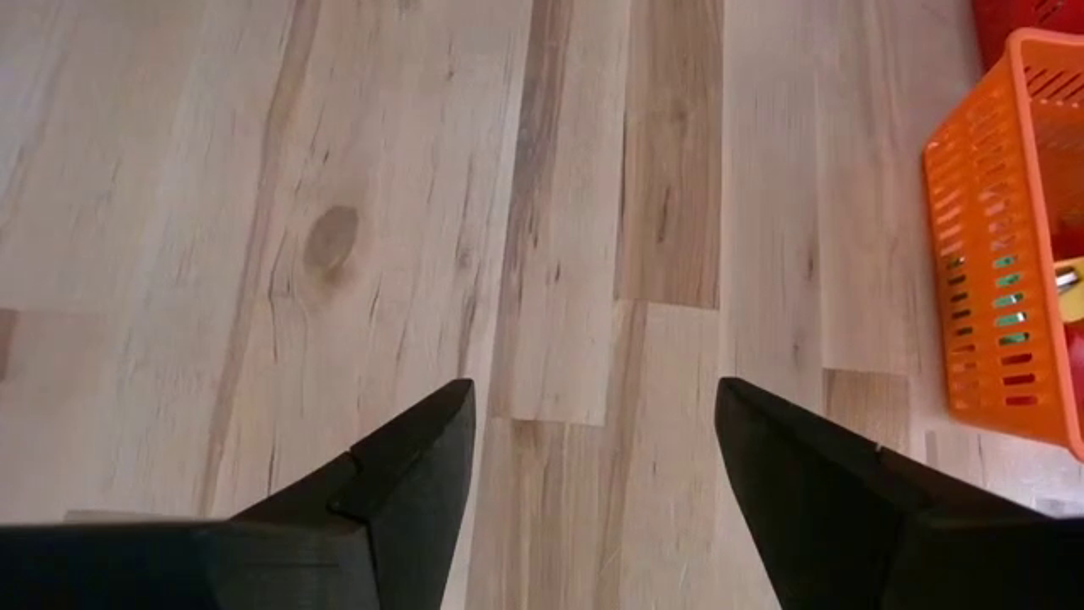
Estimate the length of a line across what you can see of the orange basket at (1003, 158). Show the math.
True size: about 13.7 cm
Edges: (1003, 56), (1003, 431)
Apparent size = 431 - 56 = 375 px
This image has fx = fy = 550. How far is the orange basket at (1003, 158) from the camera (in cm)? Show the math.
Distance = focal length * true size / apparent size = 550 * 13.7 / 375 = 20.1 cm
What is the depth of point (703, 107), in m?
0.241
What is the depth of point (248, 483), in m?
0.185
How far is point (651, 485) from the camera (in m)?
0.202
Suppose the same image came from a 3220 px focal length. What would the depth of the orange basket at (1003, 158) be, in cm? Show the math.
Distance = focal length * true size / apparent size = 3220 * 13.7 / 375 = 117.6 cm
